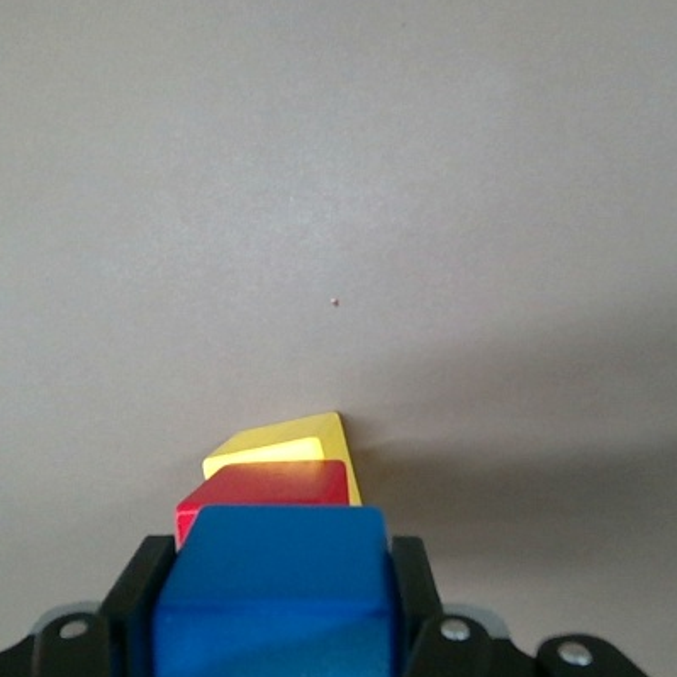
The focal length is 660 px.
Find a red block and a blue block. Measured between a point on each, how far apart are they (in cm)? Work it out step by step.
Red block: at (309, 481), depth ≈ 21.3 cm
Blue block: at (275, 620), depth ≈ 12.6 cm
Offset across the image ≈ 0.9 cm
Depth offset = 21.3 − 12.6 = 8.7 cm
Distance = √(offset across the image² + depth offset²) = √(0.9² + 8.7²) = 8.7 cm
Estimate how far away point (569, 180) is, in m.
0.269
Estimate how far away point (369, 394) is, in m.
0.293
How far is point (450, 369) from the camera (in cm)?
28.6
